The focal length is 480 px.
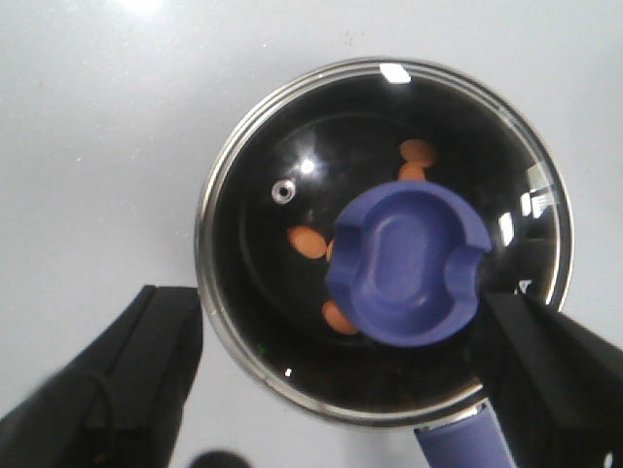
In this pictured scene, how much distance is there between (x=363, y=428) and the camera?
217 millimetres

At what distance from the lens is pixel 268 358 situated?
0.733 feet

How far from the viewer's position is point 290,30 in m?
0.296

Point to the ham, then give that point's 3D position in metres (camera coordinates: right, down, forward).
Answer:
(307, 240), at (-0.003, 0.017, 0.293)

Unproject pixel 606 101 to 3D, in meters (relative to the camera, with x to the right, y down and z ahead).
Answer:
(0.189, -0.071, 0.309)

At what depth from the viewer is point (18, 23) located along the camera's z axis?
294 mm

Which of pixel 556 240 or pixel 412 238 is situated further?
pixel 556 240

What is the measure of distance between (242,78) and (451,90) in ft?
0.455

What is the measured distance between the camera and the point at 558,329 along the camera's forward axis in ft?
0.292

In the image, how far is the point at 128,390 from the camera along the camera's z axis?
7.0cm

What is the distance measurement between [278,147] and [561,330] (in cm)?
22.6

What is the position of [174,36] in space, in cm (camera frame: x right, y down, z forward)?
(-8.5, -10.9, 29.7)

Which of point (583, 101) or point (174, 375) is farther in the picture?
point (583, 101)

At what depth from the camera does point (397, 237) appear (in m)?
0.172

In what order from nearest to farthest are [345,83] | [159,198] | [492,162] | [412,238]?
[412,238], [345,83], [492,162], [159,198]

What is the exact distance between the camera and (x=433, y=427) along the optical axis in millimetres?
235

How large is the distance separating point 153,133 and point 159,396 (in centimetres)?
25.3
